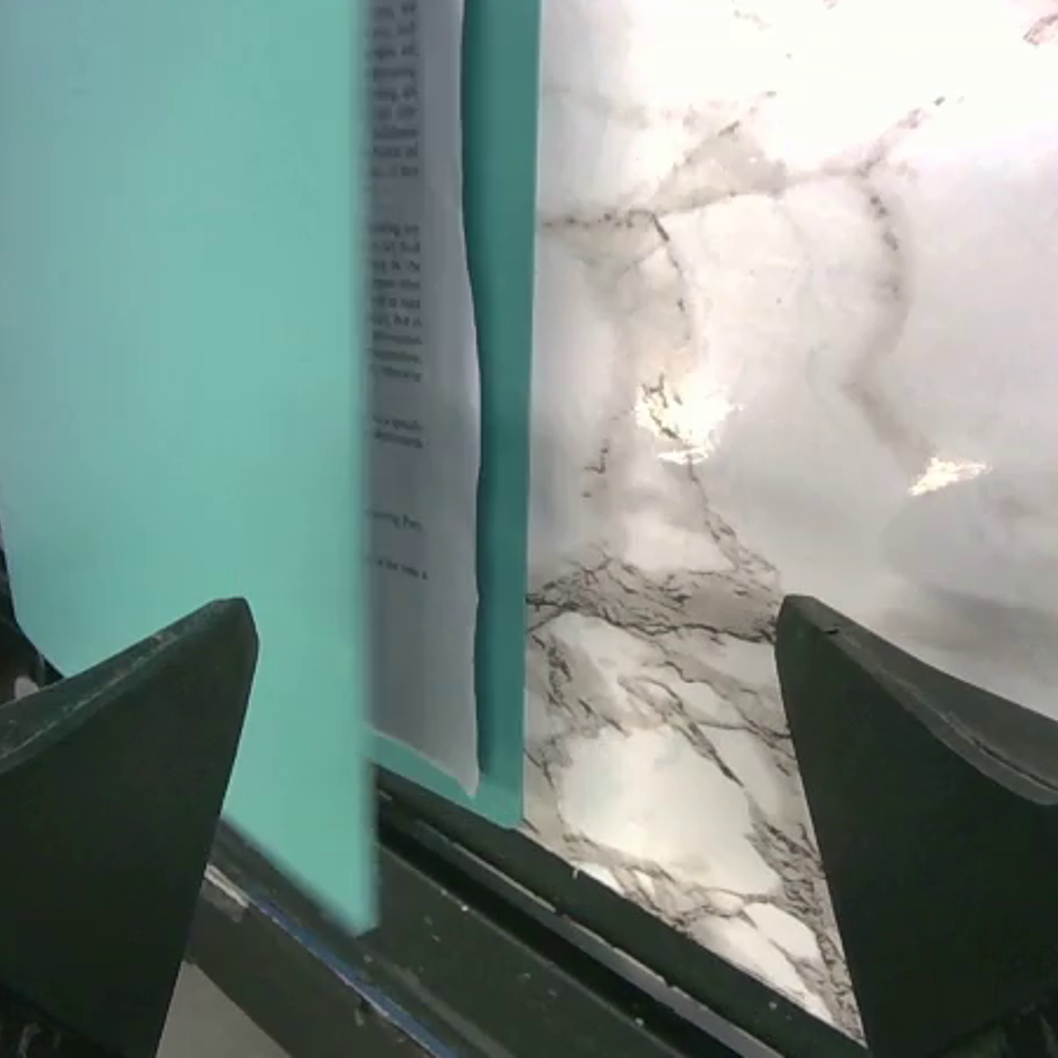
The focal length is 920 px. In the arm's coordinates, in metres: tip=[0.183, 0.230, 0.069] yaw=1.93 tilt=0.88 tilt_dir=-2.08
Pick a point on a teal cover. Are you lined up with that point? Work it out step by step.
Teal cover: pixel (503, 8)
Going straight down, the gripper lands at: (686, 540)
Offset right in the picture: about -0.042 m
Offset up in the picture: about 0.108 m
Picture right, in the arm's axes = (cos(yaw), sin(yaw)) = (cos(1.93), sin(1.93)) = (-0.352, 0.936)
Picture up, in the arm's axes = (-sin(yaw), cos(yaw)) = (-0.936, -0.352)
Move = offset right * picture right + offset up * picture up = -0.042 * (-0.352, 0.936) + 0.108 * (-0.936, -0.352) = (-0.086, -0.077) m
Target = tip + move = (0.183, 0.230) + (-0.086, -0.077) = (0.097, 0.153) m
Length of the move = sqrt((-0.086)^2 + (-0.077)^2) = 0.115 m
Lined up (within 0.02 m)? 0.115 >= 0.02, so no
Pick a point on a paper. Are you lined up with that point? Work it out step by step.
Paper: pixel (425, 343)
Going straight down, the gripper lands at: (686, 540)
Offset right in the picture: about -0.070 m
Offset up in the picture: about 0.038 m
Picture right, in the arm's axes = (cos(yaw), sin(yaw)) = (cos(1.93), sin(1.93)) = (-0.352, 0.936)
Picture up, in the arm's axes = (-sin(yaw), cos(yaw)) = (-0.936, -0.352)
Move = offset right * picture right + offset up * picture up = -0.070 * (-0.352, 0.936) + 0.038 * (-0.936, -0.352) = (-0.011, -0.079) m
Target = tip + move = (0.183, 0.230) + (-0.011, -0.079) = (0.172, 0.151) m
Length of the move = sqrt((-0.011)^2 + (-0.079)^2) = 0.080 m
Lined up (within 0.02 m)? 0.080 >= 0.02, so no
